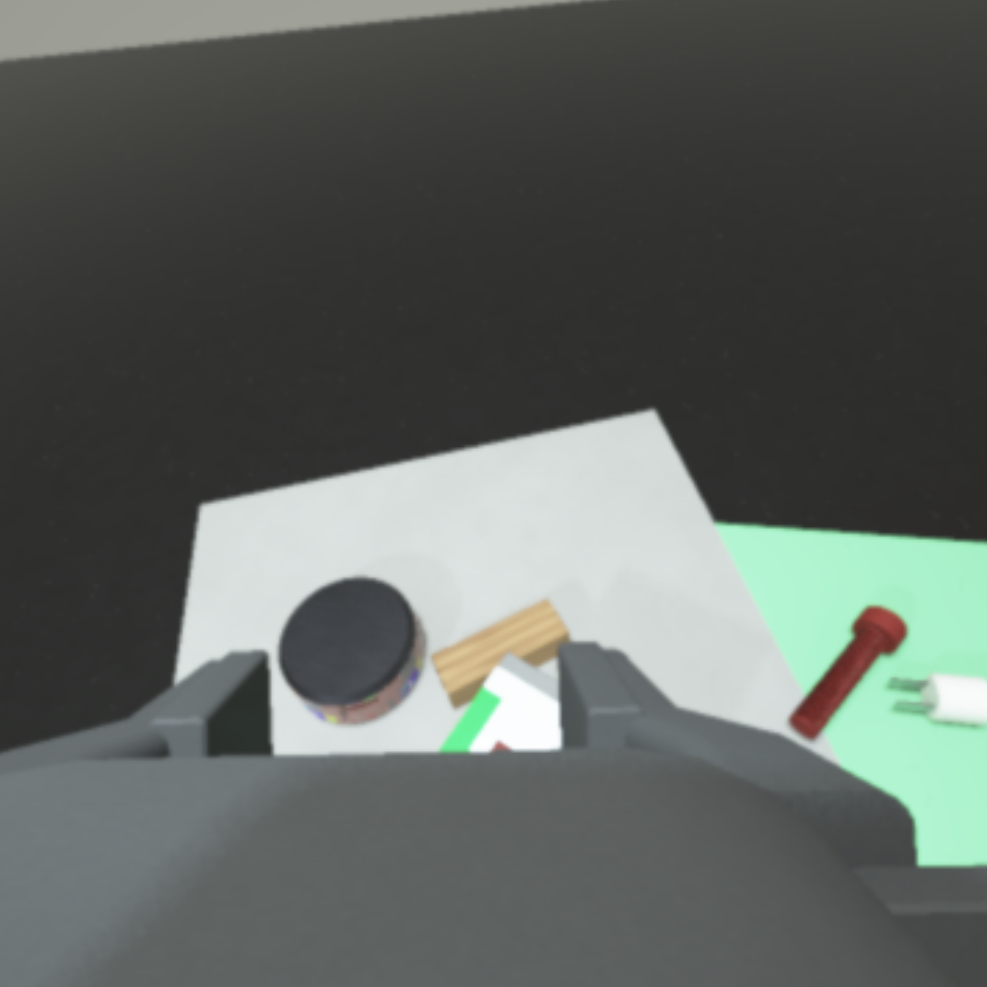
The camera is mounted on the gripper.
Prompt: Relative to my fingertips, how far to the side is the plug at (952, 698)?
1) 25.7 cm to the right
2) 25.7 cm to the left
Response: 1

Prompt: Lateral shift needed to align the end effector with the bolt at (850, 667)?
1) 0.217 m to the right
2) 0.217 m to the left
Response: 1

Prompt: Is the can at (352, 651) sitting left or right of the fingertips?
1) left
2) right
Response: 1

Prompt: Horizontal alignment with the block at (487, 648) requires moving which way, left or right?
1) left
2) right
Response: 2

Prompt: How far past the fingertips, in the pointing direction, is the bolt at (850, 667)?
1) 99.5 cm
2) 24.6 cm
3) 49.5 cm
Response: 2

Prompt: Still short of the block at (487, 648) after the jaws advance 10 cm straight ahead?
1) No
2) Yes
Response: 2

